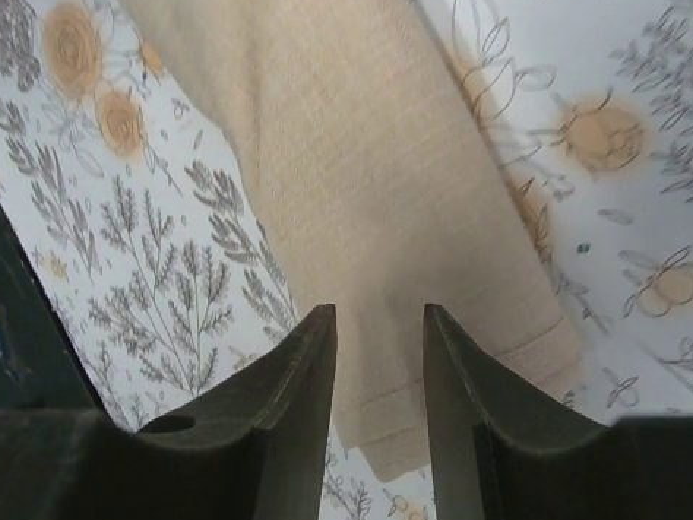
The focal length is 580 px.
the spot at <445, 199> distance from viewpoint: 16.0 cm
farther from lens, the spot at <192, 348> or the spot at <287, 408>: The spot at <192, 348>
the spot at <57, 8> camera depth: 25.6 cm
d_depth(the spot at <203, 396>, the spot at <259, 510>): 2.8 cm
camera depth of the spot at <59, 66>: 26.5 cm
estimated 3D distance, the spot at <59, 66> to the spot at <203, 396>: 23.4 cm
Distance (the spot at <287, 408>, the spot at <445, 199>): 9.4 cm
